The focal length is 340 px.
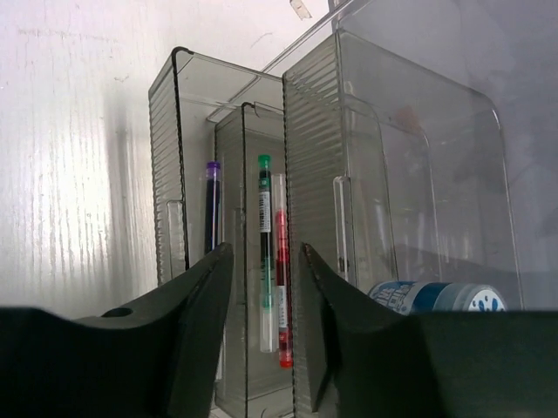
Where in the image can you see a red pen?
(281, 262)

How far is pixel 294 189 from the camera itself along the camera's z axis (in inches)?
8.81

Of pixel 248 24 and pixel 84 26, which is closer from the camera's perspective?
pixel 84 26

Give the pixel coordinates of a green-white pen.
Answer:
(263, 219)

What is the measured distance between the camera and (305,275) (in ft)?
0.38

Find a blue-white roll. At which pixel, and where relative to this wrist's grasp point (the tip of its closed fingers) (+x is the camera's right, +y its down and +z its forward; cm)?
[432,297], offset (9.7, 3.3, 5.2)

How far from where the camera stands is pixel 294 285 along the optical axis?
220 millimetres

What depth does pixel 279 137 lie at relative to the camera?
271mm

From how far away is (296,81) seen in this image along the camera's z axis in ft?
0.70

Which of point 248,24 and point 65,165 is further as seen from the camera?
point 248,24

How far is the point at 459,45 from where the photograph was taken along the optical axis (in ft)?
1.11

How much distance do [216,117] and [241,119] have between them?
27 millimetres

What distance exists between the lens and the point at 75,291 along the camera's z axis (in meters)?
0.23

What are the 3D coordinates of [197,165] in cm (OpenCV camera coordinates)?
(-7.0, -4.2, 29.4)

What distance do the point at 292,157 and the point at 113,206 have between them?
0.14 metres

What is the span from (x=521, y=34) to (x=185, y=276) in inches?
13.89

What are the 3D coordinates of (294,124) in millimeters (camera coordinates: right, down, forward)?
(10, -57, 219)

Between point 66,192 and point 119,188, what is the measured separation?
0.03 m

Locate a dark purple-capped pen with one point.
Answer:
(211, 205)

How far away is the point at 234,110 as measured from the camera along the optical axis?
0.29m
